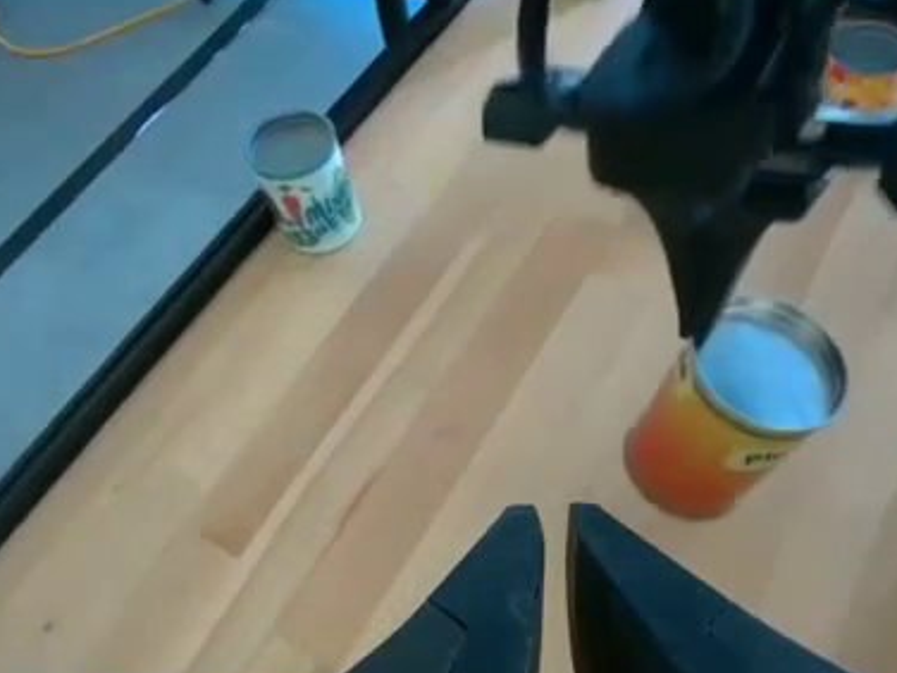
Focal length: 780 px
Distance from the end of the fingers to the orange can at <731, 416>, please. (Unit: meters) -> 0.222
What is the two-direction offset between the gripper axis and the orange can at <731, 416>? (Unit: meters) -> 0.092 right / 0.055 down
